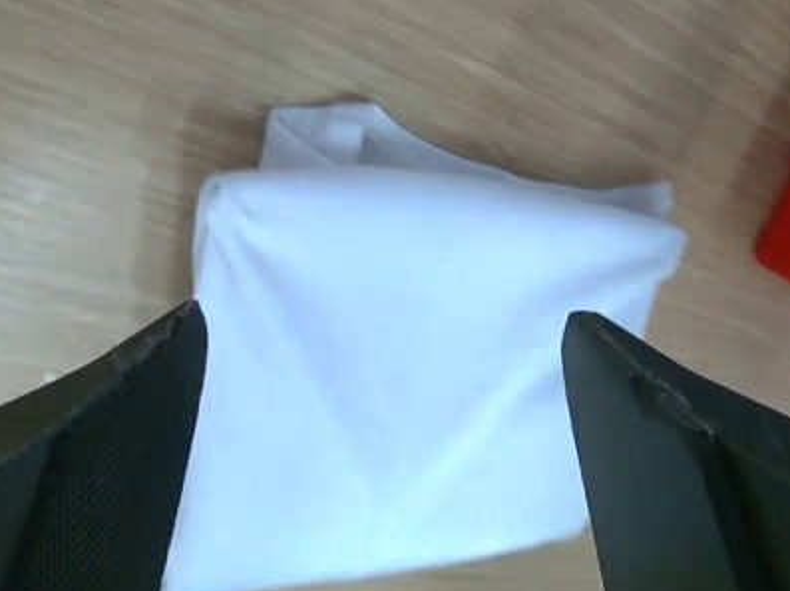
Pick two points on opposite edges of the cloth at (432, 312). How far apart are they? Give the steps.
True size ~ 18.1 cm
Edge pixels: (410, 567), (446, 153)
Size in pixels = sqrt((446 - 410)**2 + (567 - 153)**2) = 416 px
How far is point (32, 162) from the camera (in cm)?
26.2
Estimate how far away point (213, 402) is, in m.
0.275
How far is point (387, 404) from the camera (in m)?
0.312
